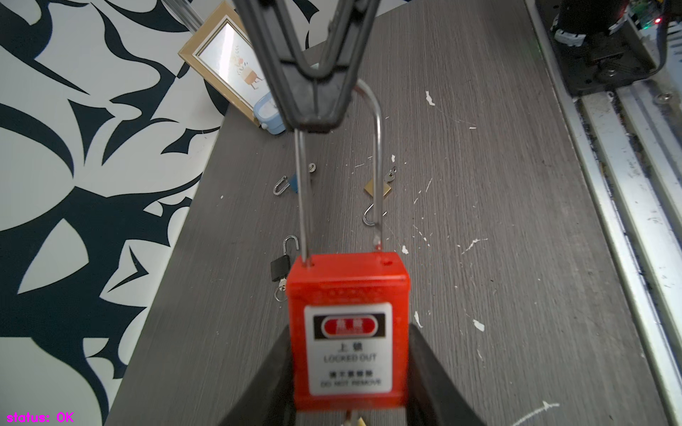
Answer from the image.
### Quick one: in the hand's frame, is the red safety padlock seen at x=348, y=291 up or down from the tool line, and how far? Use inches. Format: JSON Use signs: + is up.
{"up_in": 1.3}

